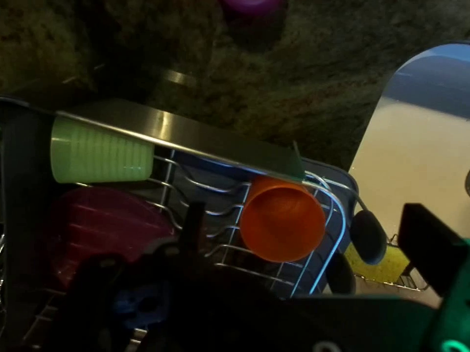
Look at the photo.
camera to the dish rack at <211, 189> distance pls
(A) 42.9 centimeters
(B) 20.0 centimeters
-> (A)
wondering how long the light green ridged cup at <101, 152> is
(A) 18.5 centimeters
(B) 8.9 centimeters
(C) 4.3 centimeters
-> (B)
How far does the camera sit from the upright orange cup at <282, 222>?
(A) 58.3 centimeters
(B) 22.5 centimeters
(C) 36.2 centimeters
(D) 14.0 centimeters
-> (C)
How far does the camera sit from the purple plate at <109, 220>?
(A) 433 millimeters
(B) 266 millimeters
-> (A)
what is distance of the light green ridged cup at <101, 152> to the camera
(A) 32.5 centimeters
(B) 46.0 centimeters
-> (A)
